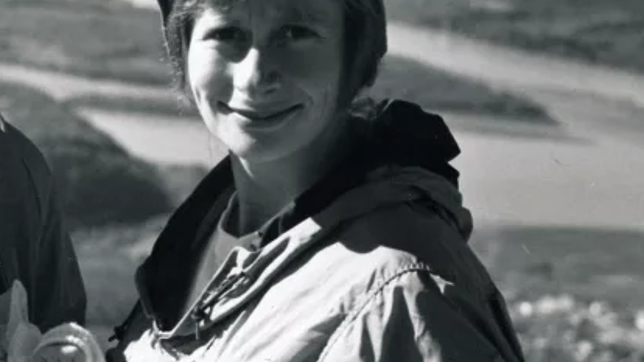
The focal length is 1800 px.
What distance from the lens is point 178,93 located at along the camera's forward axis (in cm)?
235

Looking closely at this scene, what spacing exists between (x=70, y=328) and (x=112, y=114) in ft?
15.7

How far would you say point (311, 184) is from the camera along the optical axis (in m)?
2.24

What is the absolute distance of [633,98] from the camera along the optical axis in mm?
7183

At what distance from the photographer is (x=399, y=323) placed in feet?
6.57

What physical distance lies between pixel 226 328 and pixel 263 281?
80mm

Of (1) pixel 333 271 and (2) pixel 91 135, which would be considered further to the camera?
(2) pixel 91 135

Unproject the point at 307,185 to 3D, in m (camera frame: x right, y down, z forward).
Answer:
(-0.02, 0.01, 2.25)

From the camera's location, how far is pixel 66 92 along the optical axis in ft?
23.1

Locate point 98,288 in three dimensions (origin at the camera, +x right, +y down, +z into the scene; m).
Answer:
(-0.82, 0.39, 6.56)

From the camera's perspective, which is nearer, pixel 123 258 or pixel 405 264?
pixel 405 264

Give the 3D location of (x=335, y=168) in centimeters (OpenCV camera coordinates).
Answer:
(2, -2, 223)

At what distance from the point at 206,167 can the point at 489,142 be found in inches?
43.7

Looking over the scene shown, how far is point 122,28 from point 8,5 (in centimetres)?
46

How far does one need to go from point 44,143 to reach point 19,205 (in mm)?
4320

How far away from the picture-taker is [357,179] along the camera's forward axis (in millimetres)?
2183

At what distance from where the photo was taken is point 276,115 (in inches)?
84.9

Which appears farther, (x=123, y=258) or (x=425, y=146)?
(x=123, y=258)

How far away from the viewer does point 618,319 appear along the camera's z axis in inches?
275

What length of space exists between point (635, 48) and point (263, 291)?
17.4 ft

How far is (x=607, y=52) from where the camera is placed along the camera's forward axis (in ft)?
23.8
